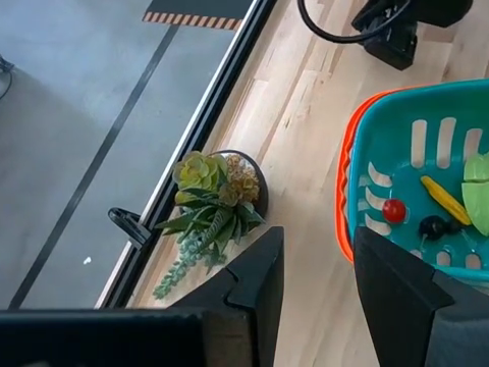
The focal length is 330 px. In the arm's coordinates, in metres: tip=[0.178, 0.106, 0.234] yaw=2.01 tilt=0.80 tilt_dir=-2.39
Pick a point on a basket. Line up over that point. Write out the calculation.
Basket: pixel (418, 127)
Going straight down, the gripper lands at: (382, 300)
Gap right in the image ~ 0.055 m
Gap up in the image ~ 0.157 m
Image right, in the arm's axes = (cos(yaw), sin(yaw)) = (cos(2.01), sin(2.01)) = (-0.425, 0.905)
Image up, in the arm's axes = (-sin(yaw), cos(yaw)) = (-0.905, -0.425)
Move = gap right * image right + gap up * image up = 0.055 * (-0.425, 0.905) + 0.157 * (-0.905, -0.425) = (-0.165, -0.017) m
Target = tip + move = (0.178, 0.106) + (-0.165, -0.017) = (0.013, 0.089) m
Distance to move = sqrt((-0.165)**2 + (-0.017)**2) = 0.166 m
Lined up before moving (within 0.02 m)? 0.166 >= 0.02, so no
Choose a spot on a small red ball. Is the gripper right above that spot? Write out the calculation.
Small red ball: pixel (392, 205)
Going straight down, the gripper lands at: (382, 300)
Gap right in the image ~ 0.020 m
Gap up in the image ~ 0.090 m
Image right, in the arm's axes = (cos(yaw), sin(yaw)) = (cos(2.01), sin(2.01)) = (-0.425, 0.905)
Image up, in the arm's axes = (-sin(yaw), cos(yaw)) = (-0.905, -0.425)
Move = gap right * image right + gap up * image up = 0.020 * (-0.425, 0.905) + 0.090 * (-0.905, -0.425) = (-0.090, -0.020) m
Target = tip + move = (0.178, 0.106) + (-0.090, -0.020) = (0.088, 0.086) m
Distance to move = sqrt((-0.090)**2 + (-0.020)**2) = 0.092 m
Lined up (within 0.02 m)? 0.092 >= 0.02, so no
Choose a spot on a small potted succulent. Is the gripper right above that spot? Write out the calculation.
Small potted succulent: pixel (221, 197)
Going straight down, the gripper lands at: (382, 300)
Gap right in the image ~ -0.127 m
Gap up in the image ~ 0.085 m
Image right, in the arm's axes = (cos(yaw), sin(yaw)) = (cos(2.01), sin(2.01)) = (-0.425, 0.905)
Image up, in the arm's axes = (-sin(yaw), cos(yaw)) = (-0.905, -0.425)
Move = gap right * image right + gap up * image up = -0.127 * (-0.425, 0.905) + 0.085 * (-0.905, -0.425) = (-0.023, -0.151) m
Target = tip + move = (0.178, 0.106) + (-0.023, -0.151) = (0.155, -0.045) m
Distance to move = sqrt((-0.023)**2 + (-0.151)**2) = 0.153 m
Lined up (within 0.02 m)? 0.153 >= 0.02, so no
